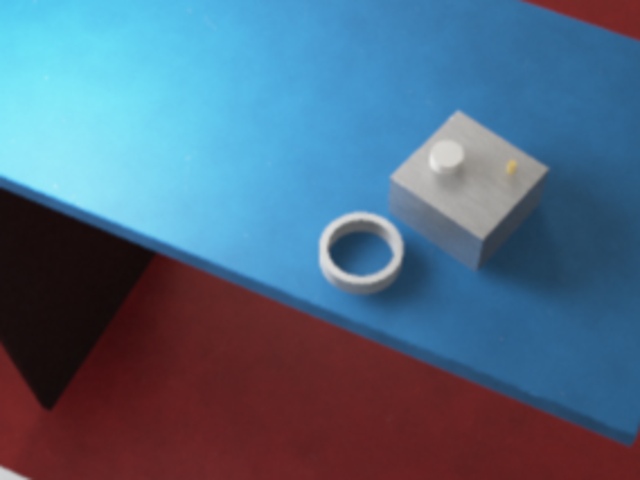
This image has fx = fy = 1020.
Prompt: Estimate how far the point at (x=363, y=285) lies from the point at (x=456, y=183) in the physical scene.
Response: about 15 cm

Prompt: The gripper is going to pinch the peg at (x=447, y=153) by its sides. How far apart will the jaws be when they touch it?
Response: about 4 cm

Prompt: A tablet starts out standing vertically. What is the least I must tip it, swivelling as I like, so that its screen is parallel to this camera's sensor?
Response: about 57 deg

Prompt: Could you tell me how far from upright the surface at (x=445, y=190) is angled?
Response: about 90 deg

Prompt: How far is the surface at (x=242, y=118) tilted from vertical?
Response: about 90 deg

